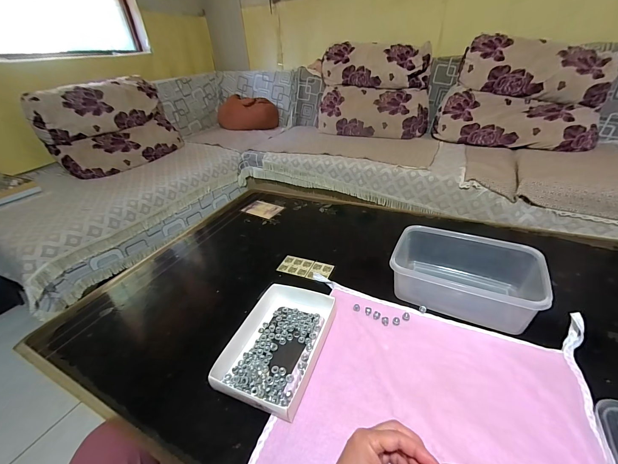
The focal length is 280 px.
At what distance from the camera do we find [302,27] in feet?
6.038

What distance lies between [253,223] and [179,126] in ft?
4.190

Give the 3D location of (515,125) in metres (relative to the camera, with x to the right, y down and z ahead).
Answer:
(0.987, -0.509, 1.327)

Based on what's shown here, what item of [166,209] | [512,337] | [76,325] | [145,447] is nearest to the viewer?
[145,447]

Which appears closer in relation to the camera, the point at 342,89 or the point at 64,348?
the point at 64,348

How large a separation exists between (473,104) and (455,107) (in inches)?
3.23

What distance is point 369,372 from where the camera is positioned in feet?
1.394

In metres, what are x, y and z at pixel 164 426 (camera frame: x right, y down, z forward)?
(-0.199, 0.266, 0.381)

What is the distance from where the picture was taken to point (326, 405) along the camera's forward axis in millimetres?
397

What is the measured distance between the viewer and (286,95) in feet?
6.323

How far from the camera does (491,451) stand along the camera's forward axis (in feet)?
1.094

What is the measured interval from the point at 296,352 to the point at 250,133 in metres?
1.672

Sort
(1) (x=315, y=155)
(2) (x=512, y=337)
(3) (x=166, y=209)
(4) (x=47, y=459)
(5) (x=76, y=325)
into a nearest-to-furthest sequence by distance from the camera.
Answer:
(2) (x=512, y=337) → (5) (x=76, y=325) → (4) (x=47, y=459) → (3) (x=166, y=209) → (1) (x=315, y=155)

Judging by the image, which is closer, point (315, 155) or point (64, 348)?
point (64, 348)

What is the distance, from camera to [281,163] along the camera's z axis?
57.28 inches

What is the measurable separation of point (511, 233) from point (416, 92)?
1165 mm

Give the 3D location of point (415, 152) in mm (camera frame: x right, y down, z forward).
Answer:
(524, -390, 1362)

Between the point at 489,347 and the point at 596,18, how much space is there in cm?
201.7

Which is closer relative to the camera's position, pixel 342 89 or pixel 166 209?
pixel 166 209

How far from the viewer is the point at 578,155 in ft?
3.880

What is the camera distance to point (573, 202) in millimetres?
1026

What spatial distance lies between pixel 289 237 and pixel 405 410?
0.477 meters

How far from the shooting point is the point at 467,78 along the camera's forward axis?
4.762 feet
